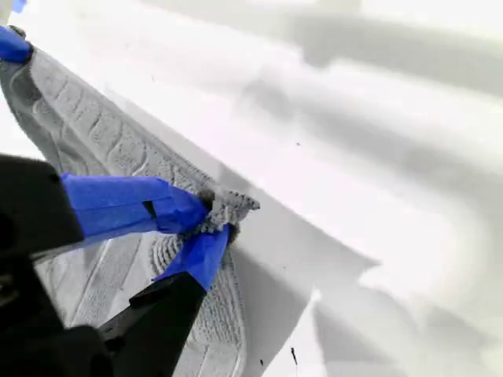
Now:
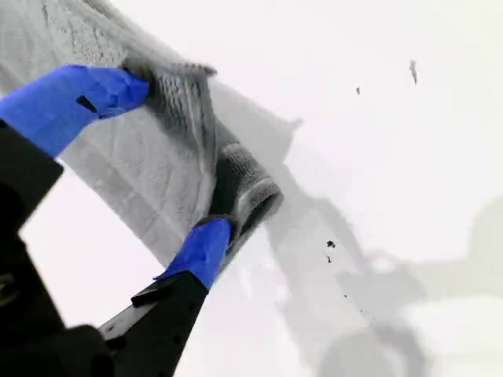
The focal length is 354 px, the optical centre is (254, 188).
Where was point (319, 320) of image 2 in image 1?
out of view
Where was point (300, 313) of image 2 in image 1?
out of view
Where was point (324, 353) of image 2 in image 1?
out of view
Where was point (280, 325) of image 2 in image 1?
out of view
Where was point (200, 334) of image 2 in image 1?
out of view
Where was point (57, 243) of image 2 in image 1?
out of view
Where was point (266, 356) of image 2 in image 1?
out of view
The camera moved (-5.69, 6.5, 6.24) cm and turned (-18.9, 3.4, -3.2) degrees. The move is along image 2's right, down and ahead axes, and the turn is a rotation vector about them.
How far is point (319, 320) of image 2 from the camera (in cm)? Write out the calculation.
Same point in image 1: out of view, so can't triangulate
Estimated depth: about 18.6 cm
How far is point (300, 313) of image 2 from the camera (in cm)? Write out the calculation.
Same point in image 1: out of view, so can't triangulate
Estimated depth: about 19.1 cm
